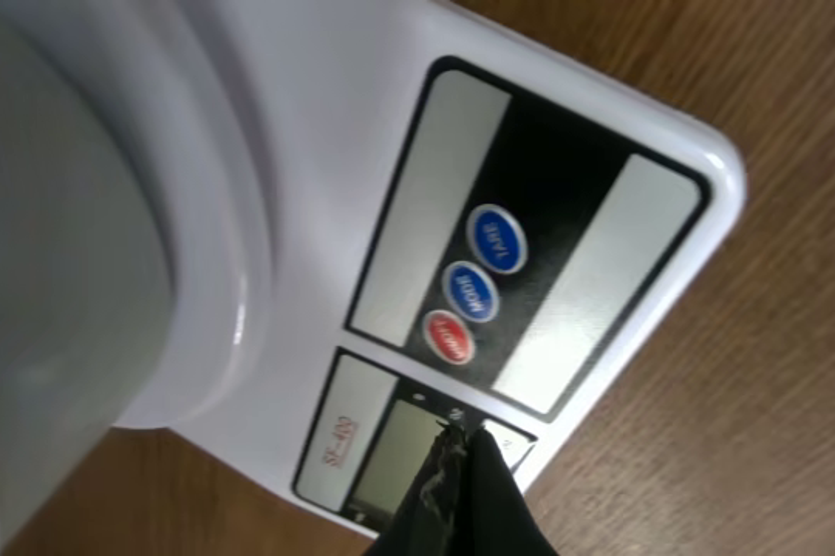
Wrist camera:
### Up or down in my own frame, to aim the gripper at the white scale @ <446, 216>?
up

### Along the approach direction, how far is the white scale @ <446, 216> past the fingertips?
2.7 centimeters

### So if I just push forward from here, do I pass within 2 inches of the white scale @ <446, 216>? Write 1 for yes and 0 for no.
1

